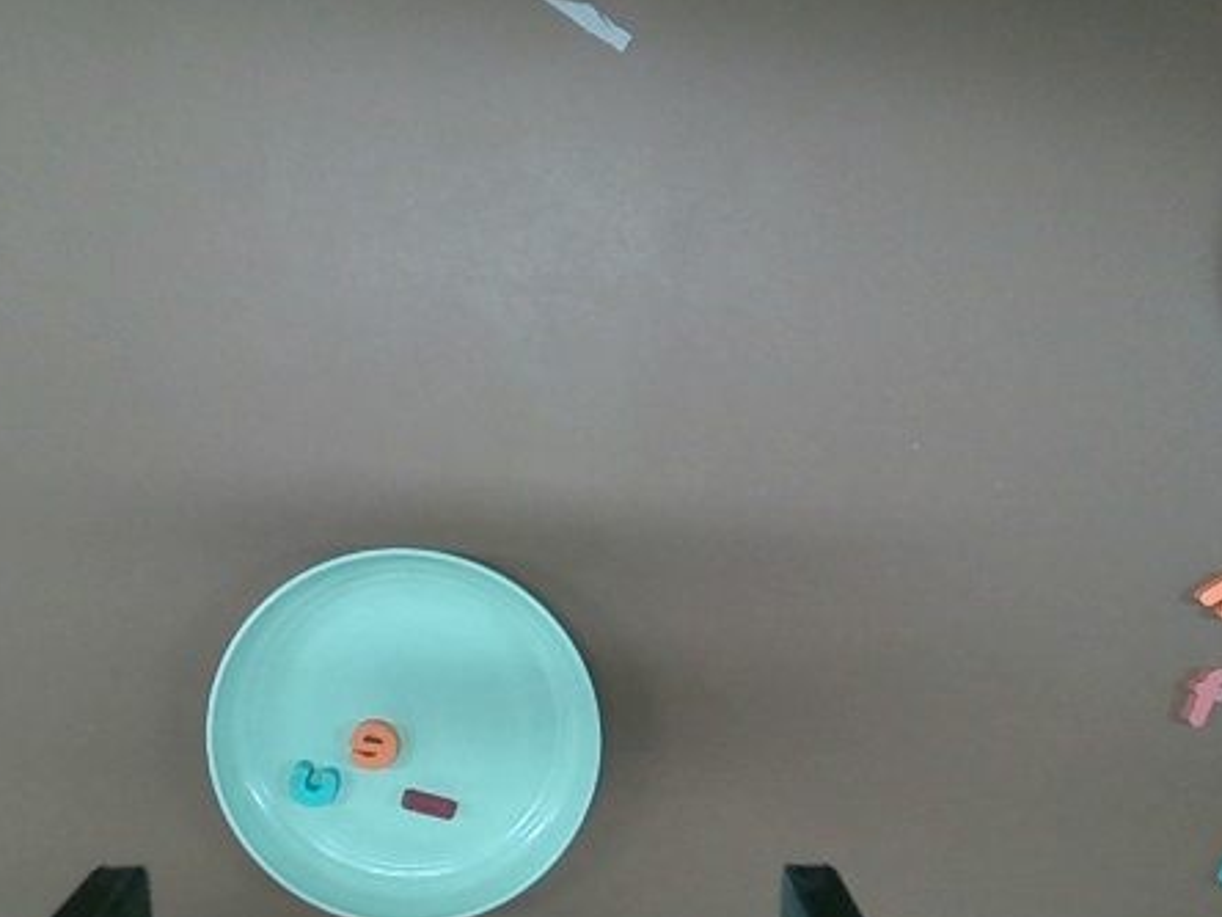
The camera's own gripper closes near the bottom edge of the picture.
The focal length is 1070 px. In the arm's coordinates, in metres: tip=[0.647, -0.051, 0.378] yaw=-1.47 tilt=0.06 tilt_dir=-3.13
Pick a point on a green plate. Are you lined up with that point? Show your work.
Green plate: at (427, 645)
Spot straight below the gripper: (521, 499)
Offset right in the picture: about -0.049 m
Offset up in the picture: about -0.074 m
Picture right, in the arm's axes = (cos(yaw), sin(yaw)) = (cos(-1.47), sin(-1.47)) = (0.101, -0.995)
Picture up, in the arm's axes = (-sin(yaw), cos(yaw)) = (0.995, 0.101)
Move = offset right * picture right + offset up * picture up = -0.049 * (0.101, -0.995) + (-0.074) * (0.995, 0.101) = (-0.079, 0.041) m
Goal = tip + move = (0.647, -0.051) + (-0.079, 0.041) = (0.568, -0.010) m
Distance to move = sqrt((-0.079)^2 + 0.041^2) = 0.089 m
Lined up (within 0.02 m)? 0.089 >= 0.02, so no
